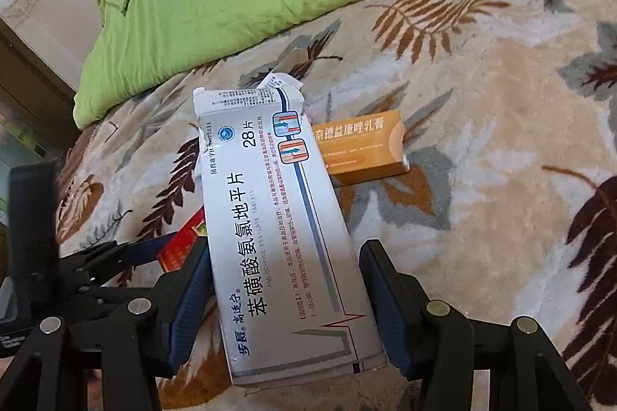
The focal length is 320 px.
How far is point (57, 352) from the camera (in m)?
0.048
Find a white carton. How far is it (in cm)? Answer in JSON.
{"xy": [296, 315], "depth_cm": 9.0}
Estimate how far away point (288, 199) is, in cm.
11.5
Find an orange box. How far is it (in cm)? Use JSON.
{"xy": [359, 148], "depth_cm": 20.6}
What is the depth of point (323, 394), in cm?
13.5
